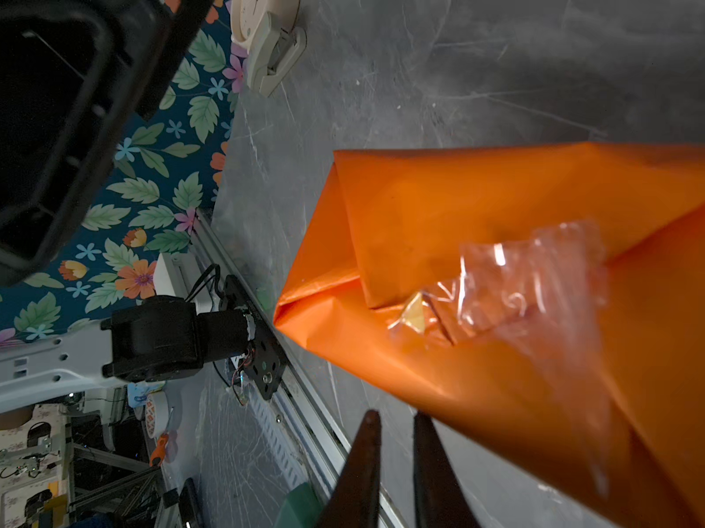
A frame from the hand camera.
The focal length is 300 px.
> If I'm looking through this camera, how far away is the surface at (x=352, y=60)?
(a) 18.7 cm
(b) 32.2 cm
b
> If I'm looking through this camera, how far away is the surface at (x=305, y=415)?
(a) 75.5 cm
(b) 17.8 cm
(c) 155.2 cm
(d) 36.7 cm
d
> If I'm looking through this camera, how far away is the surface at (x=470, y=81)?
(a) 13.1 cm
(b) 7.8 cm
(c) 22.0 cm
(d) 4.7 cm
c
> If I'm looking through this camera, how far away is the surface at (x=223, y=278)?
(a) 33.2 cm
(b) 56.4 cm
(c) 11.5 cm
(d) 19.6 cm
b
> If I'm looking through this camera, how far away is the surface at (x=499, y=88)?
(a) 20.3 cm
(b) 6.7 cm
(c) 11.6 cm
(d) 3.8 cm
a
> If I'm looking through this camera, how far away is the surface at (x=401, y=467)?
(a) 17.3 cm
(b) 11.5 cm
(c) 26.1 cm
c
